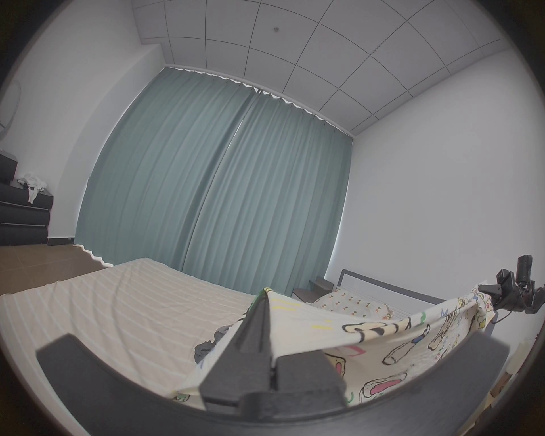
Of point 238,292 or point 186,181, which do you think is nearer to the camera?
point 238,292

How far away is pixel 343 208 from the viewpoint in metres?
1.908

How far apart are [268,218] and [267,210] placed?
92 mm

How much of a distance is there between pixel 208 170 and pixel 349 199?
177.8 centimetres

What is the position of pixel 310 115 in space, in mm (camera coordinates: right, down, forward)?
(591, -1540, 1903)

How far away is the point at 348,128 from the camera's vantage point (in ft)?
6.435

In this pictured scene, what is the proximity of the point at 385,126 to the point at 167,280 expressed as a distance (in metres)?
2.850

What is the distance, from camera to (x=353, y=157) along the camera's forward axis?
199.5cm

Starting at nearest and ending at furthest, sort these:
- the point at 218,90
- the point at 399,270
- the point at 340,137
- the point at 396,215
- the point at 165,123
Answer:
the point at 399,270 → the point at 396,215 → the point at 165,123 → the point at 218,90 → the point at 340,137

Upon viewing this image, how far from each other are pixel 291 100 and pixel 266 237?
1968 mm

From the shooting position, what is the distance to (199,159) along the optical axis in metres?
1.440

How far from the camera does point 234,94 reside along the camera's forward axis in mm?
1601

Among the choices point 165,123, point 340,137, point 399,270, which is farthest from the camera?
point 340,137

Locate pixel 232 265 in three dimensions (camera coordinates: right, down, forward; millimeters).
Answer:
(-408, 497, 1468)

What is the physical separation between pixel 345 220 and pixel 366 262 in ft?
2.155

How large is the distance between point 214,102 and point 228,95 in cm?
22.6

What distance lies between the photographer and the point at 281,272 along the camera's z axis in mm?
1616

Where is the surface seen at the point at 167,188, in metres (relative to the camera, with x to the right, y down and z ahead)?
(-1.092, -0.314, 1.337)

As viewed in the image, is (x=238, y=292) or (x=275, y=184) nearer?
(x=238, y=292)

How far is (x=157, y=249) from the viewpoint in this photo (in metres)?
1.264

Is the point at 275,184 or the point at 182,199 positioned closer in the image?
the point at 182,199

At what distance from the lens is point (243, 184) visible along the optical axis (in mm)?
1560

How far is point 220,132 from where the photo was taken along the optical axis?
1.516 meters
